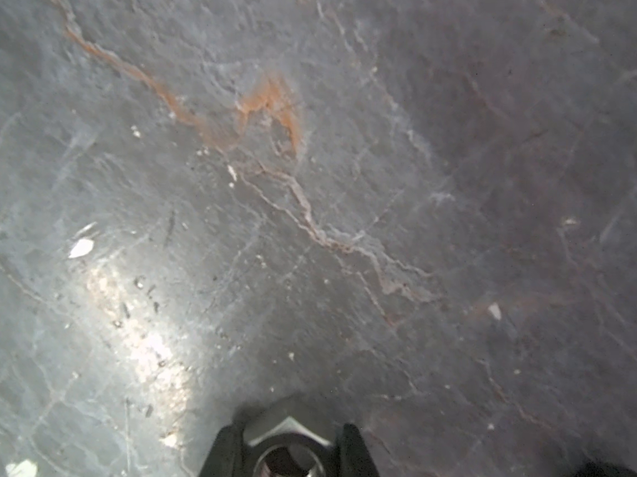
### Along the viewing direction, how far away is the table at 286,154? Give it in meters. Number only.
0.093

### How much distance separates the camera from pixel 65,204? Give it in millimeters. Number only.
90

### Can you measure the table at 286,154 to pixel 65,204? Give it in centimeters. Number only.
5.7

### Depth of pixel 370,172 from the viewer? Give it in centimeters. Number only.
9.5

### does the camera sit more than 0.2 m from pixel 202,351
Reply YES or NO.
NO

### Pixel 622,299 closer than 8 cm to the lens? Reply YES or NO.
NO

